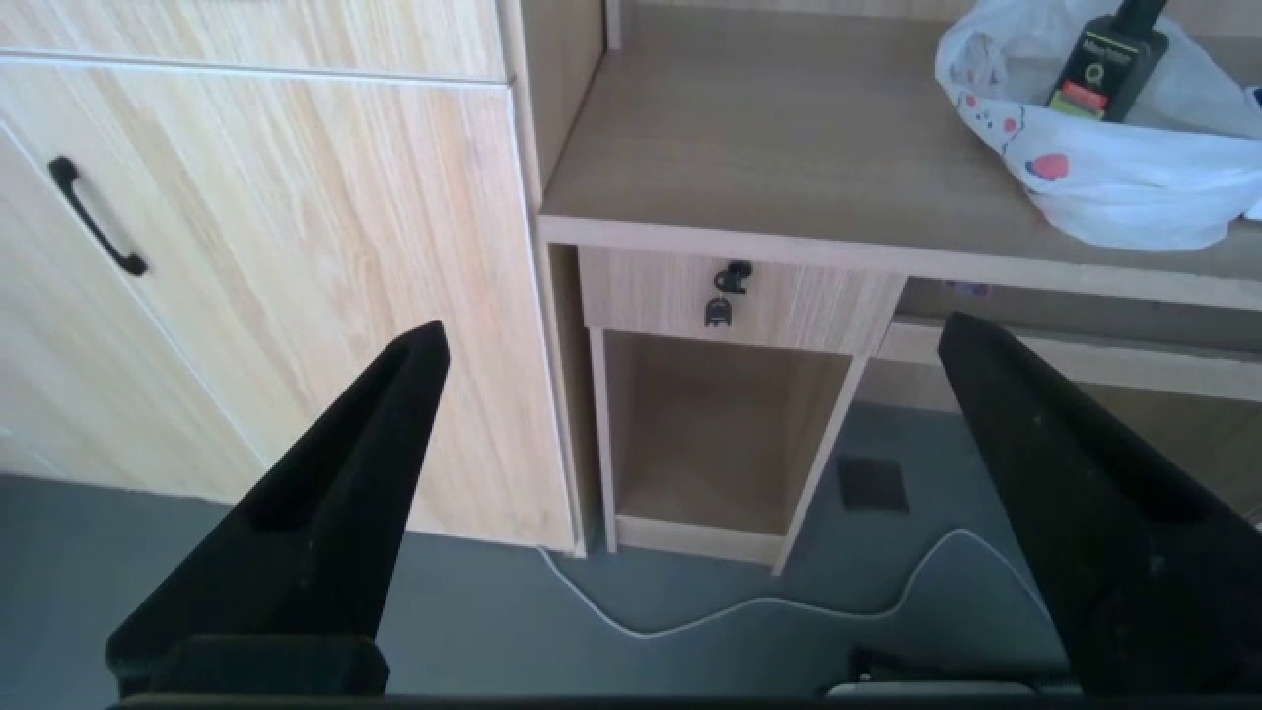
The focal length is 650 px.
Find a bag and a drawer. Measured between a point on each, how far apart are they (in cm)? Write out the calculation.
Bag: pixel (1140, 184), depth ≈ 49.0 cm
Drawer: pixel (817, 308), depth ≈ 60.4 cm
Difference in the image plane ≈ 23.2 cm
Depth difference = 60.4 − 49.0 = 11.4 cm
Distance = √(difference in the image plane² + depth difference²) = √(23.2² + 11.4²) = 25.8 cm
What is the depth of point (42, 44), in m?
0.50
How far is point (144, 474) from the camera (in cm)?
113.7
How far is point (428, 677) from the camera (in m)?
1.01
